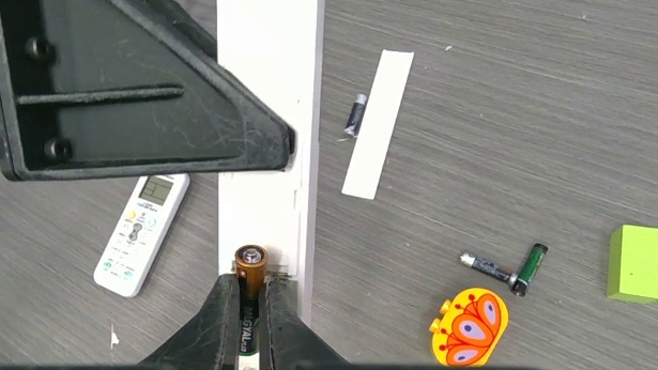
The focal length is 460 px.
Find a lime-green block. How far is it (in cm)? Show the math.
Position in the image: (637, 242)
Opposite edges: (634, 301), (639, 226)
Apparent span = √((639 − 634)² + (301 − 226)²) = 75 px
Actual span ≈ 5.3 cm
Depth = focal length × actual span ÷ apparent span = 460 × 5.3 ÷ 75 = 32.5 cm
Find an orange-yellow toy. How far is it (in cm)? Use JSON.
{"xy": [470, 327], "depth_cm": 32.9}
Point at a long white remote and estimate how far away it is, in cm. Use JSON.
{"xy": [133, 247], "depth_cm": 43.7}
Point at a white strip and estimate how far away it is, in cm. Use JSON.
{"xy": [385, 98], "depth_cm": 43.0}
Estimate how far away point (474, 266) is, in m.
0.36
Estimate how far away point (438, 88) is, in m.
0.42
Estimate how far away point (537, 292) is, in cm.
35.2
